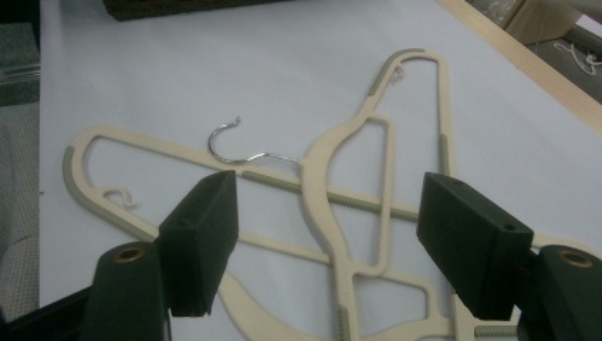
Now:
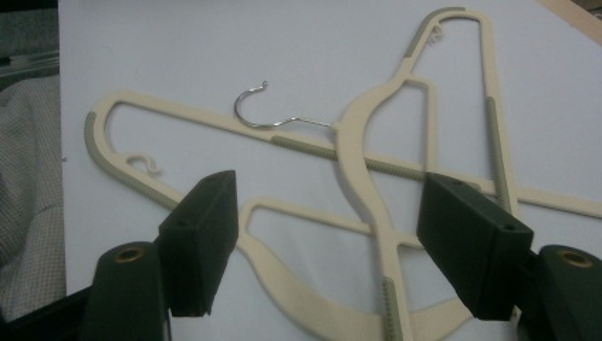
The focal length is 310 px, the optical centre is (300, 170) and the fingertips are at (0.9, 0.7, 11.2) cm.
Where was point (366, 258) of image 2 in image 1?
[324, 287]
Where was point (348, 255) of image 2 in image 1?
[308, 284]
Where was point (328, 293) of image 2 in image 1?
[288, 320]
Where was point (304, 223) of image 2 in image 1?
[269, 254]
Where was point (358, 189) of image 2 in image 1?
[320, 221]
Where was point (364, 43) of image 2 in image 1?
[331, 81]
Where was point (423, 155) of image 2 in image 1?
[381, 189]
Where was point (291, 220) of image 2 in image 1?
[257, 251]
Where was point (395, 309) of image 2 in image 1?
[348, 334]
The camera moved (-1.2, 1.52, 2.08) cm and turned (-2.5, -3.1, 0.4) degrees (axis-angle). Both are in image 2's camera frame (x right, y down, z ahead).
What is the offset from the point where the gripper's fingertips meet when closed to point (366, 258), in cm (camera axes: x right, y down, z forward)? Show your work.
Same point in image 1: (324, 287)
Lens distortion: small
Corrected for the turn = (324, 287) rotated by (2.5, 3.1, -0.4) degrees = (341, 272)
Parallax in x = 341 - 366 = -25 px
Pixels from centre = 341 - 300 = 41 px
Depth = (focal length * move right - pixels from centre * move ahead) / parallax = (310 * (-1.2) - 41 * 2.08) / (-25) = (-372 - 85.28) / (-25) = -457.28 / (-25) = 18.3 cm
Right of the camera = (x - centre x) * depth / focal length = (366 - 300) * 18.3 / 310 = 3.9 cm
Down from the camera = (y - centre y) * depth / focal length = (258 - 170) * 18.3 / 310 = 5.2 cm
Offset = (right, down, depth) - fingertips = (3.9, 5.2, 18.3) - (0.9, 0.7, 11.2) = (3.0, 4.5, 7.1) cm
Would the fingertips close on that exact spot? no
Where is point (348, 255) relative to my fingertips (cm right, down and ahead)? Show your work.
Same point in image 1: (308, 284)
Lens distortion: small
Corrected for the turn = (308, 284) rotated by (2.5, 3.1, -0.4) degrees = (325, 269)
Parallax in x = 325 - 348 = -23 px
Pixels from centre = 325 - 300 = 25 px
Depth = (focal length * move right - pixels from centre * move ahead) / parallax = (310 * (-1.2) - 25 * 2.08) / (-23) = (-372 - 52) / (-23) = -424 / (-23) = 18.4 cm
Right of the camera = (x - centre x) * depth / focal length = (348 - 300) * 18.4 / 310 = 2.8 cm
Down from the camera = (y - centre y) * depth / focal length = (255 - 170) * 18.4 / 310 = 5.0 cm
Offset = (right, down, depth) - fingertips = (2.8, 5.0, 18.4) - (0.9, 0.7, 11.2) = (1.9, 4.3, 7.2) cm
Would the fingertips close on that exact spot? no
